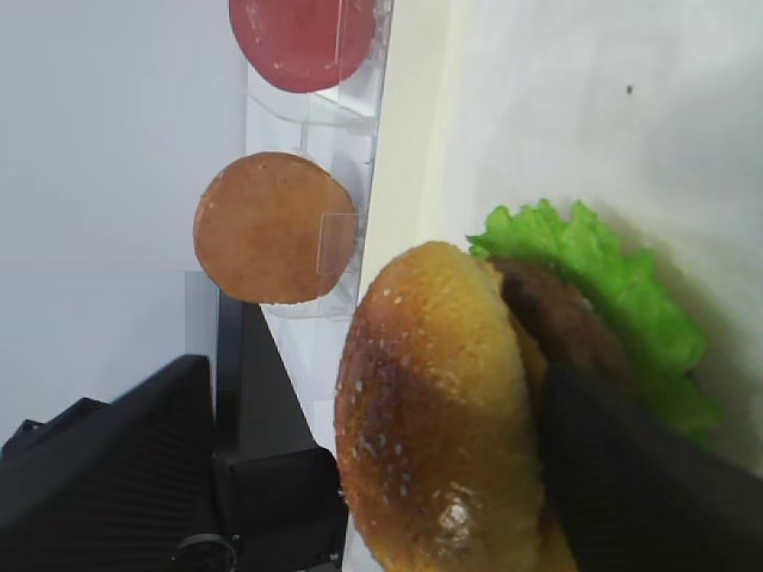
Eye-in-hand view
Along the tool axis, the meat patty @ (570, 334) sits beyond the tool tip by 1.4 cm.
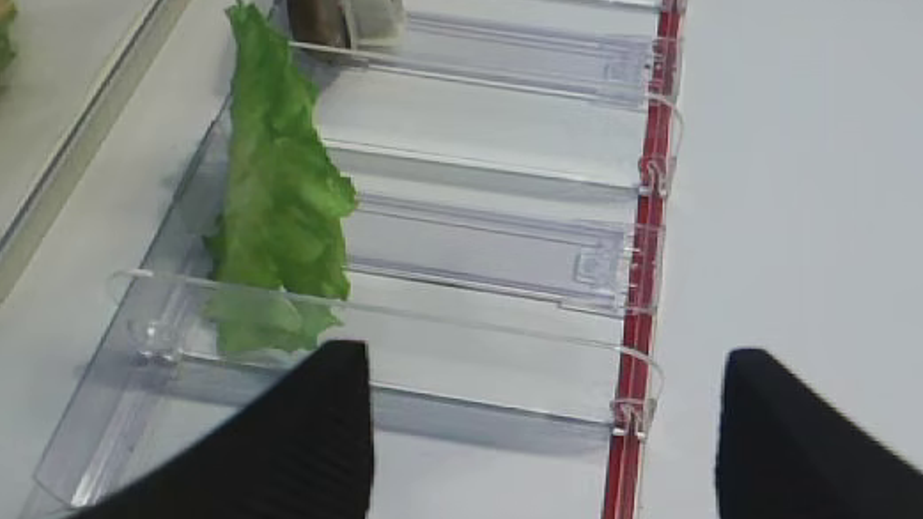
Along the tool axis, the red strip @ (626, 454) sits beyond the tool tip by 13.8 cm.
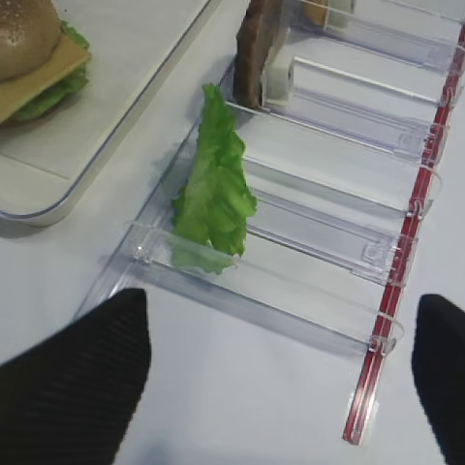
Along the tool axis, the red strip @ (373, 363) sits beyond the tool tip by 13.6 cm.
